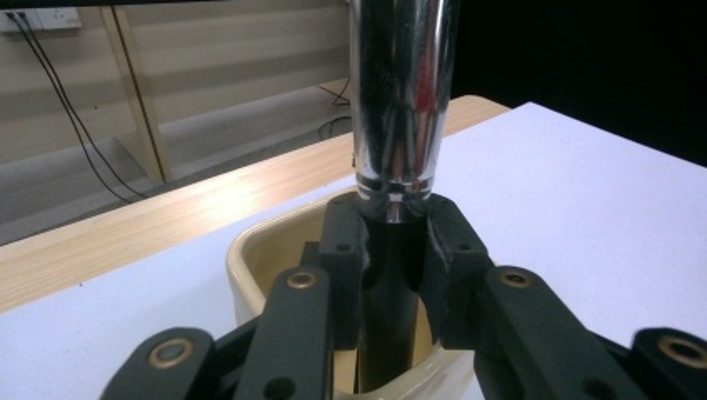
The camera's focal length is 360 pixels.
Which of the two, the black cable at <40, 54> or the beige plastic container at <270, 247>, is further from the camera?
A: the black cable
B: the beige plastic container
A
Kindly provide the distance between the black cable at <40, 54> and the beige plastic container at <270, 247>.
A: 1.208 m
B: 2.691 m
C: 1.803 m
A
